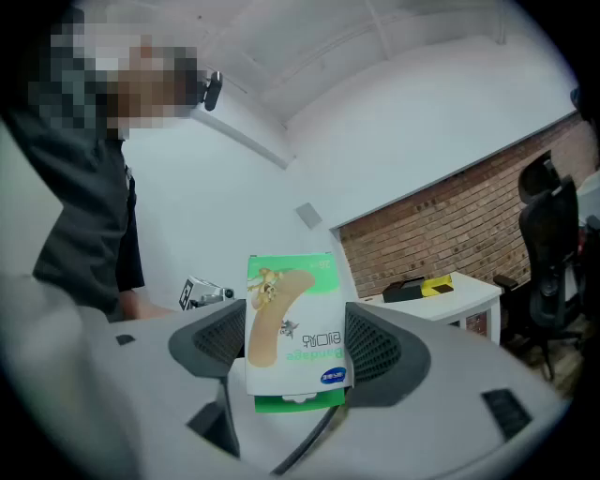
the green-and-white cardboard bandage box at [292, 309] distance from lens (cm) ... 8.8
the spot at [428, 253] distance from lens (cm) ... 85.2
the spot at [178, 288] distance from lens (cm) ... 40.1
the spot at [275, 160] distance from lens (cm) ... 125.2
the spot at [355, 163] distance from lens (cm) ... 113.1
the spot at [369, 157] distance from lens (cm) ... 105.6
